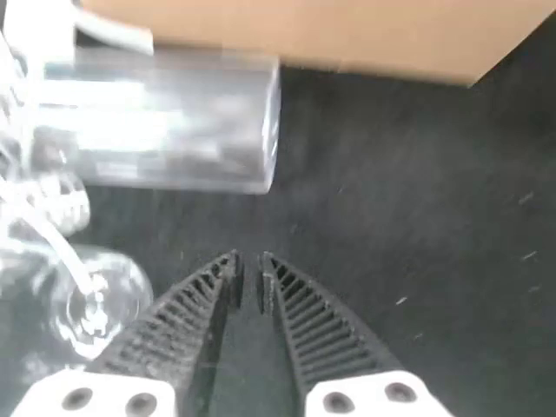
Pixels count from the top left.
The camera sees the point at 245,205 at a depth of 6.3 inches.
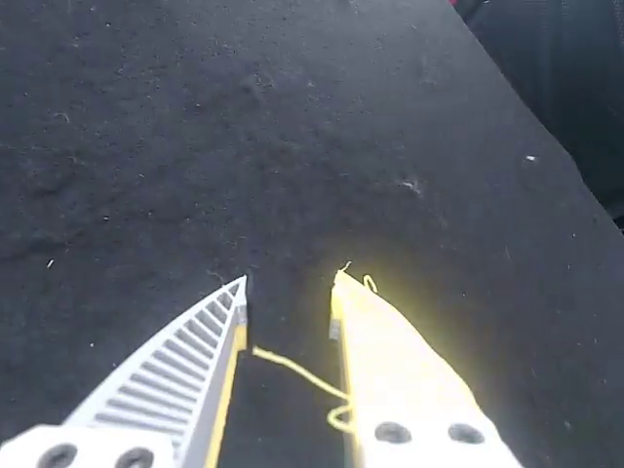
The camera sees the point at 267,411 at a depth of 6.9 inches.
